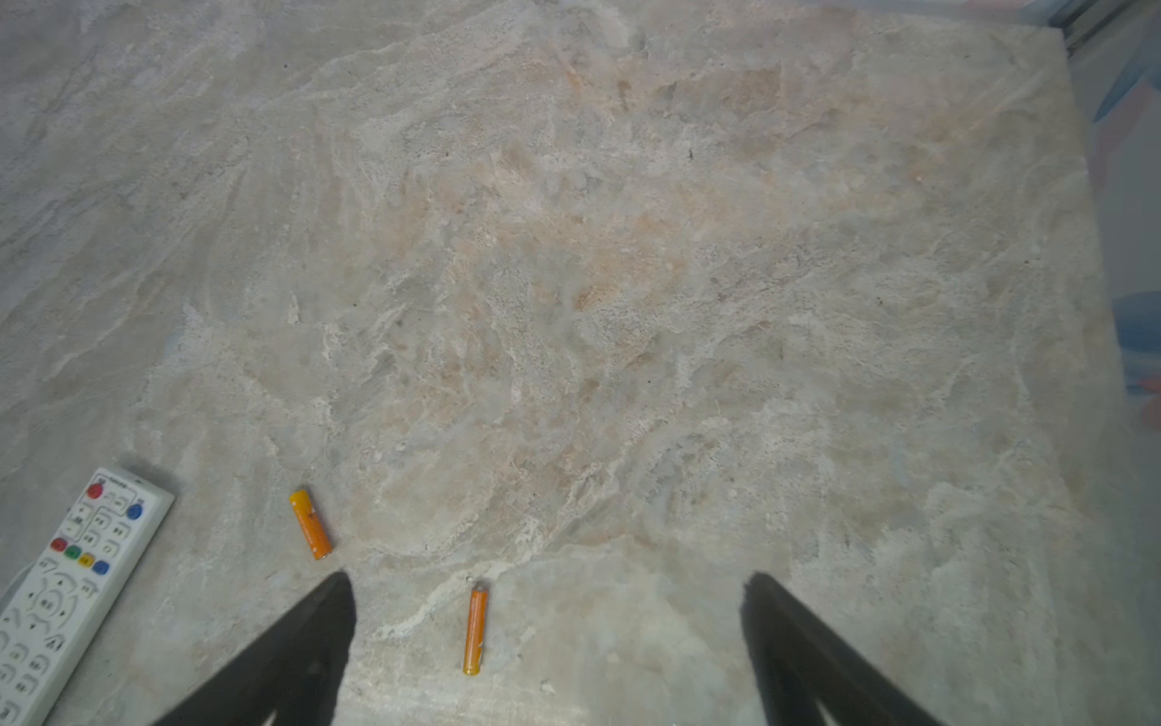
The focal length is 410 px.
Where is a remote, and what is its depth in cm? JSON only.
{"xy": [135, 503], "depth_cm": 26.0}
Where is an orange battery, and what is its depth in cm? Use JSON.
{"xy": [300, 500], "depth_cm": 26.4}
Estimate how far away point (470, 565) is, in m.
0.26
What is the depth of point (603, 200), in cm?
31.8
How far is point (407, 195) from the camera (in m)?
0.32
